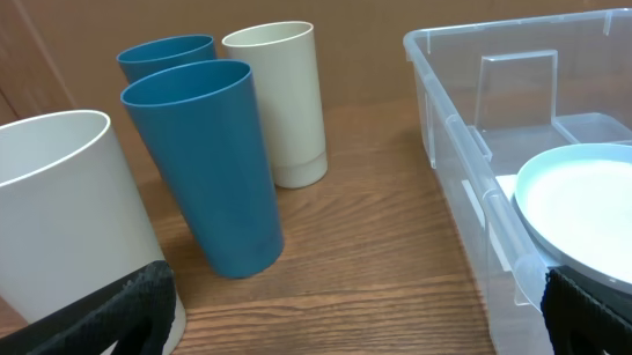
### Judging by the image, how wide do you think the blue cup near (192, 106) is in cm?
7.4 cm.

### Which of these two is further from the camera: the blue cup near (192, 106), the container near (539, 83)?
The container.

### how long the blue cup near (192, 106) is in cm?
17.9 cm.

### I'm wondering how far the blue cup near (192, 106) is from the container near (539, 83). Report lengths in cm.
38.6 cm.

